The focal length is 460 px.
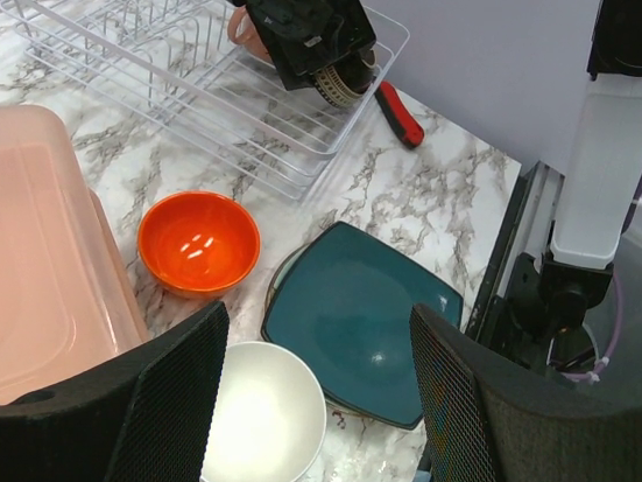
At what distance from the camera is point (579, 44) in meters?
0.608

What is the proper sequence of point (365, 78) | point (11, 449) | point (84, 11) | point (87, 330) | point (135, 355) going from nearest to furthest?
point (11, 449)
point (135, 355)
point (87, 330)
point (365, 78)
point (84, 11)

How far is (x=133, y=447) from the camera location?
8.2 centimetres

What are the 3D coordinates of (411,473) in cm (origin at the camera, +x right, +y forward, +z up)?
(8.7, 42.3, -22.1)

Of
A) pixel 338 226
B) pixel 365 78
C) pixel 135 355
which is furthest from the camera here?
pixel 365 78

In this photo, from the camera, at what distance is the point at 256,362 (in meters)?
0.395

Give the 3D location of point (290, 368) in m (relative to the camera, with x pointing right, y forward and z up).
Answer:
(-0.026, 0.390, -0.109)

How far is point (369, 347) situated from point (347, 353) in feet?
0.081

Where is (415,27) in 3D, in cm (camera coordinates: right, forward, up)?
(14.5, 70.0, 32.6)

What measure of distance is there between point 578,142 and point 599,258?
12.4cm

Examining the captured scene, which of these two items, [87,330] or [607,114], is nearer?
[87,330]

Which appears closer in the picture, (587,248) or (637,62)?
(637,62)

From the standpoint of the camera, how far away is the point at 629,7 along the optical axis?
27.9 centimetres

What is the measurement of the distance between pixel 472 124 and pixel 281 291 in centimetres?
49.0

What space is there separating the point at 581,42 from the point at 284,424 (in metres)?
0.611

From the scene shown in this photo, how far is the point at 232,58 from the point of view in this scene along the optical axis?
2.224 feet

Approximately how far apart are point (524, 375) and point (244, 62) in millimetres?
677

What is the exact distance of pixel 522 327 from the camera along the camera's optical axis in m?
0.536

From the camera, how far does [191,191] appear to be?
457 millimetres

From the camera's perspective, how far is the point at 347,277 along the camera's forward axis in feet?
1.576

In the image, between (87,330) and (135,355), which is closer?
(135,355)

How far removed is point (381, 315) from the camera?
467 millimetres
